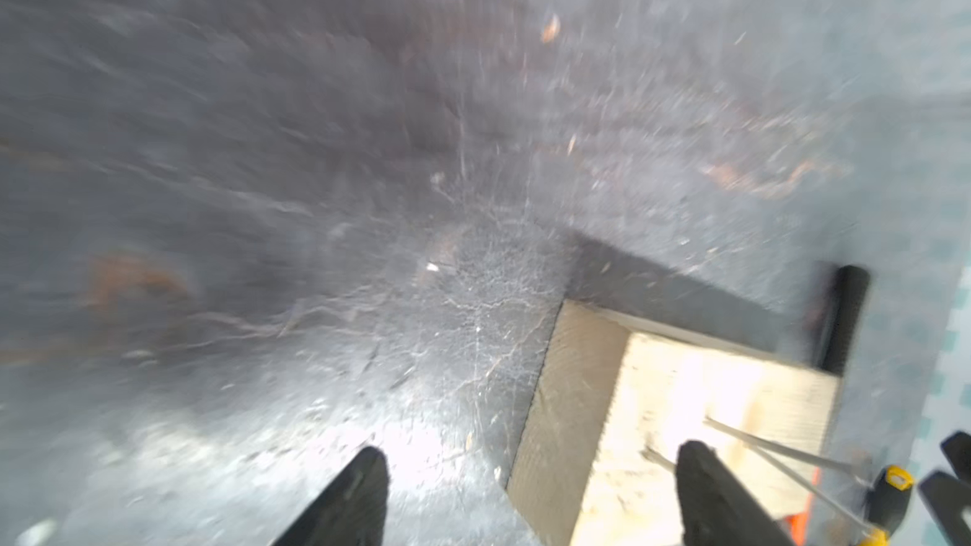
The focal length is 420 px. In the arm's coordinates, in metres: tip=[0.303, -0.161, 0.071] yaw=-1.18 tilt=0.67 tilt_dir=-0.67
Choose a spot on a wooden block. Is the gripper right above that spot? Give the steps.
Wooden block: at (633, 381)
Going straight down, the gripper lands at: (430, 365)
Error right in the picture ~ 0.057 m
Error up in the picture ~ -0.005 m
Picture right, in the arm's axes = (cos(yaw), sin(yaw)) = (cos(-1.18), sin(-1.18)) = (0.381, -0.925)
Picture up, in the arm's axes = (-sin(yaw), cos(yaw)) = (0.925, 0.381)
Move = error right * picture right + error up * picture up = 0.057 * (0.381, -0.925) + (-0.005) * (0.925, 0.381) = (0.017, -0.055) m
Goal = tip + move = (0.303, -0.161) + (0.017, -0.055) = (0.320, -0.216) m
Distance to move = sqrt(0.017**2 + (-0.055)**2) = 0.058 m
Lined up (within 0.02 m)? 0.058 >= 0.02, so no
